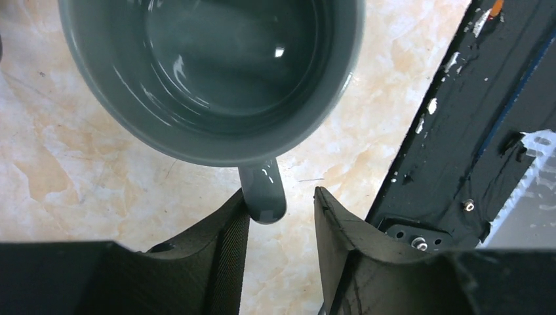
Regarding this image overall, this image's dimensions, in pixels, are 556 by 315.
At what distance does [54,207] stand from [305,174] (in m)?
0.18

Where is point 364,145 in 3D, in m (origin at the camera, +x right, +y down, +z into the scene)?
(0.062, -0.009, 0.215)

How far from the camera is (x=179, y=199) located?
21.2cm

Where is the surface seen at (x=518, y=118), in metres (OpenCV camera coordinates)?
(0.183, -0.030, 0.217)

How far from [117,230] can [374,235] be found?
205mm

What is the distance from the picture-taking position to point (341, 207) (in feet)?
0.38

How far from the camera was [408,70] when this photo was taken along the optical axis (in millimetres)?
197

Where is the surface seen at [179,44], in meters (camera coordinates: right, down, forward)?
(-0.053, -0.059, 0.146)

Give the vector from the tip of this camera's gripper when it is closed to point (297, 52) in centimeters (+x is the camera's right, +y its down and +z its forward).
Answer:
(0.8, -7.6, 0.3)

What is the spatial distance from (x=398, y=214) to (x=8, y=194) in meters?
0.29

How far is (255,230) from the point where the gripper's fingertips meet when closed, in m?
0.10

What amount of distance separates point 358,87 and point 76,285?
193 millimetres

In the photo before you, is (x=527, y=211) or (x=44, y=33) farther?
(x=527, y=211)

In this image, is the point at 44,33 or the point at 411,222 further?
the point at 411,222

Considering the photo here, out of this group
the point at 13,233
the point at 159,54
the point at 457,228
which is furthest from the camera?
the point at 457,228

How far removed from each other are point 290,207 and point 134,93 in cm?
15.6

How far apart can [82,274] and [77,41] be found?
7.6 cm

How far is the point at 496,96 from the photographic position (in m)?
0.21

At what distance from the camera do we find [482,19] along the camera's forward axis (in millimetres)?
187

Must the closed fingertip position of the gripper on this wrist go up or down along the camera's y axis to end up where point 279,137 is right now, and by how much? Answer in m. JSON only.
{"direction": "up", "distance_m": 0.026}

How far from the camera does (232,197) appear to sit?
4.96 inches

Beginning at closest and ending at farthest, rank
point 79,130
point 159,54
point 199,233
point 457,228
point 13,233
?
1. point 199,233
2. point 159,54
3. point 79,130
4. point 13,233
5. point 457,228

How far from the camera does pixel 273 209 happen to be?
0.403 feet

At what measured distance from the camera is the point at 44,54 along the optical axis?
0.533 feet

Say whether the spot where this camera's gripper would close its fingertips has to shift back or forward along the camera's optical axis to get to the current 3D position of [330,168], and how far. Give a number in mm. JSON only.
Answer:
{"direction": "forward", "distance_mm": 70}

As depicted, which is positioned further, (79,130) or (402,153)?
(402,153)

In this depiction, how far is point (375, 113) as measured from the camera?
0.21 metres
